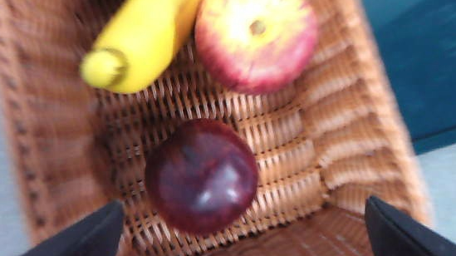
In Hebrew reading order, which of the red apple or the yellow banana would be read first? the red apple
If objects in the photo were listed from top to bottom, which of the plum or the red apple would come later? the plum
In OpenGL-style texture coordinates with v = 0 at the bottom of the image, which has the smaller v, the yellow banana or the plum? the plum
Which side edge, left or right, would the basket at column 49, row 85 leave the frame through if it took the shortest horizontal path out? left
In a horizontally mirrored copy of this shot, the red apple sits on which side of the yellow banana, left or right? left
